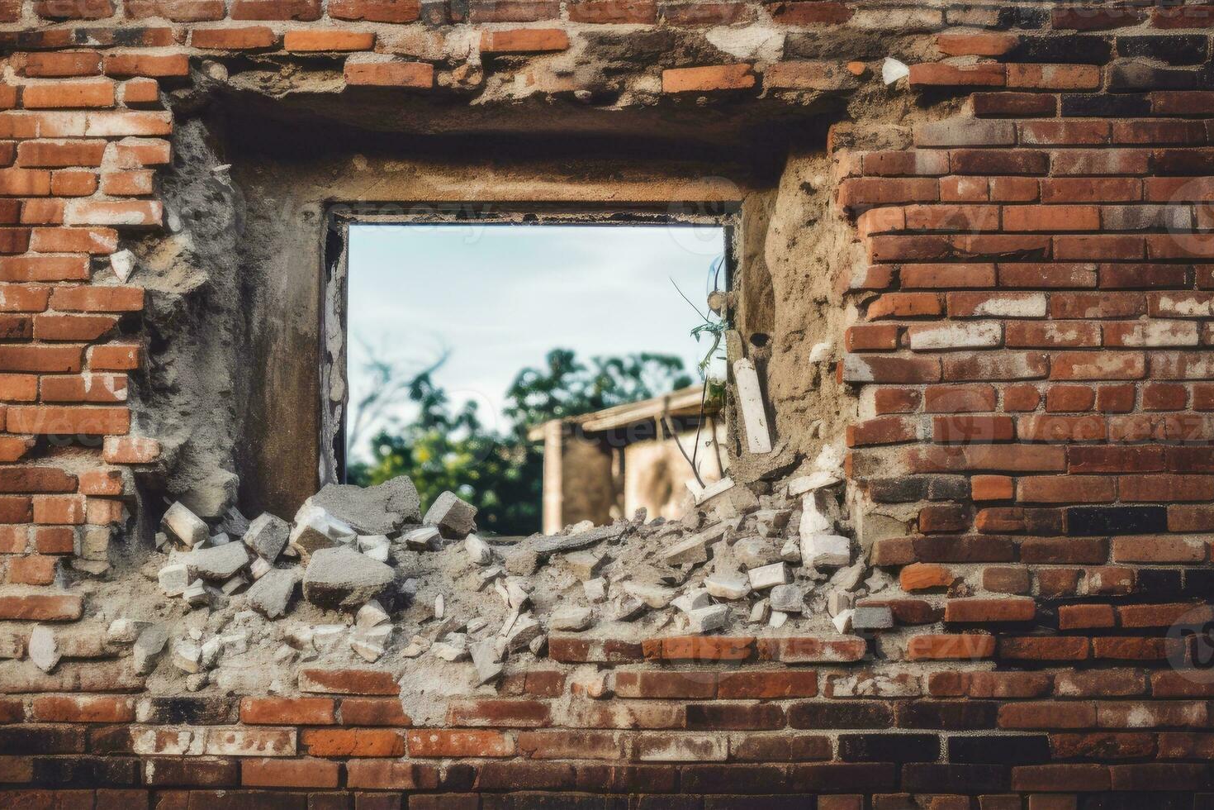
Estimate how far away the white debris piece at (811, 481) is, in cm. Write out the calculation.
Edge pixels: (787, 493), (841, 475)
True size ≈ 16.2 cm
Size in pixels = √((841 − 787)² + (493 − 475)²) = 57 px
Focal length ≈ 910 px
Depth = focal length × true size ÷ size in pixels = 910 × 16.2 ÷ 57 = 258.6 cm
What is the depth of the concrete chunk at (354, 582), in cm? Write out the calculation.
Edge pixels: (302, 578), (395, 578)
True size ≈ 24.7 cm
Size in pixels = 395 − 302 = 93 px
Depth = focal length × true size ÷ size in pixels = 910 × 24.7 ÷ 93 = 241.7 cm
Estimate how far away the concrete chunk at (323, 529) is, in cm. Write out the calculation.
Edge pixels: (300, 509), (354, 546)
True size ≈ 18.5 cm
Size in pixels = √((354 − 300)² + (546 − 509)²) = 65 px
Depth = focal length × true size ÷ size in pixels = 910 × 18.5 ÷ 65 = 259.0 cm
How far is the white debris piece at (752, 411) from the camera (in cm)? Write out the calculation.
Edge pixels: (742, 358), (762, 453)
True size ≈ 30.5 cm
Size in pixels = √((762 − 742)² + (453 − 358)²) = 97 px
Depth = focal length × true size ÷ size in pixels = 910 × 30.5 ÷ 97 = 286.1 cm
